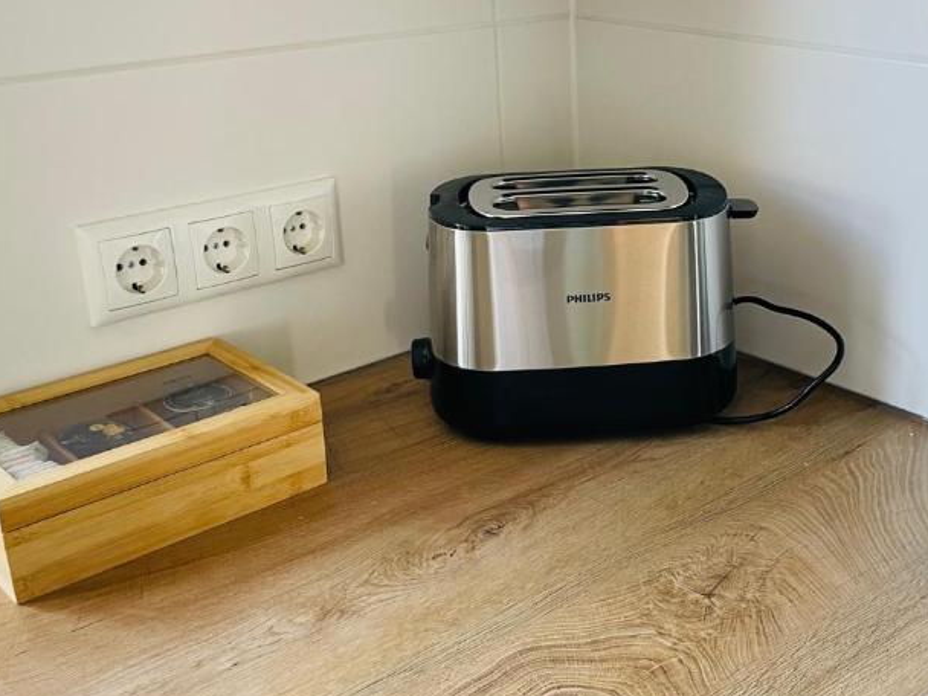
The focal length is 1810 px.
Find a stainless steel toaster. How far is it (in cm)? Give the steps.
Position in the image: (579, 302)
Edge pixels: (415, 339), (728, 277)
Apparent span = √((728 − 415)² + (339 − 277)²) = 319 px
Real span ≈ 21.0 cm
Distance = focal length × real span ÷ apparent span = 1810 × 21.0 ÷ 319 = 119.2 cm
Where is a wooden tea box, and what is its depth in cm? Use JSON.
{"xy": [119, 461], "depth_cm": 107.5}
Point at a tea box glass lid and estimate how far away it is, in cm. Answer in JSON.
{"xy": [109, 414], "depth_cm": 114.6}
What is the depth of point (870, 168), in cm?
122.3
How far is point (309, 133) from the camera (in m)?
1.26
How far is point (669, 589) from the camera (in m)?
1.06
